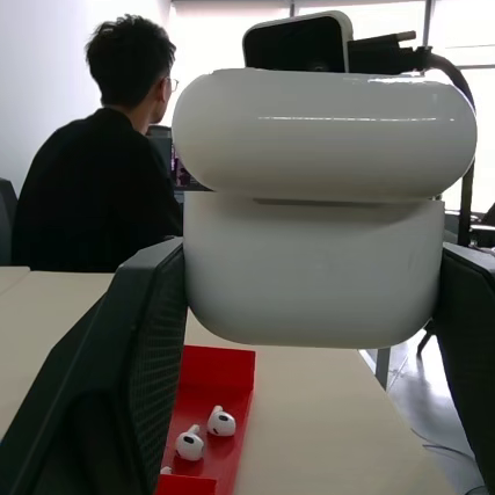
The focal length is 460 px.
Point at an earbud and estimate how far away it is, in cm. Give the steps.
Pixel: (223, 426)
Endpoints: (221, 407), (221, 436)
Size in the image = 436 - 407 = 29 px
Real size ≈ 1.8 cm
Distance from the camera = focal length * real size / size in the image = 460 * 1.8 / 29 = 28.6 cm
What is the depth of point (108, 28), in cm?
93.3
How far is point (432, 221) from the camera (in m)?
0.085
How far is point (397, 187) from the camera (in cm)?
7.7
